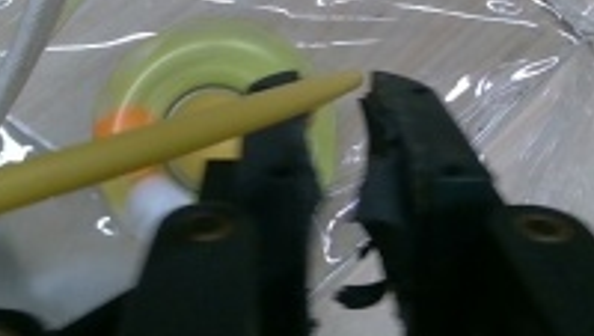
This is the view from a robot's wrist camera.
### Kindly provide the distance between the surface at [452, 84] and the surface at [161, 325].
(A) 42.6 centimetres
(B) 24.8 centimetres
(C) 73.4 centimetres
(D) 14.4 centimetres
(B) 24.8 centimetres

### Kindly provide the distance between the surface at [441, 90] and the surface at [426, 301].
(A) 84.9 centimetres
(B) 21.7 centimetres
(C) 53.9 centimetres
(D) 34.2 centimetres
(B) 21.7 centimetres

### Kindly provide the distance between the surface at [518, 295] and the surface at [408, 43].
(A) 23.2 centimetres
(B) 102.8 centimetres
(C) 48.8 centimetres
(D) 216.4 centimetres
(A) 23.2 centimetres

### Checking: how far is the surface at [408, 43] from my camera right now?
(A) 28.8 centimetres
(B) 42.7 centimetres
(A) 28.8 centimetres

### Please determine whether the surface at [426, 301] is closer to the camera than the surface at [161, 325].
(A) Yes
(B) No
(B) No

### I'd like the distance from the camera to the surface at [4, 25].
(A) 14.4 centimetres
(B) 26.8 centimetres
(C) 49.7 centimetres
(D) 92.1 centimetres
(B) 26.8 centimetres

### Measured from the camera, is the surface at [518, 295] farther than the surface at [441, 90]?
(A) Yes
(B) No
(B) No

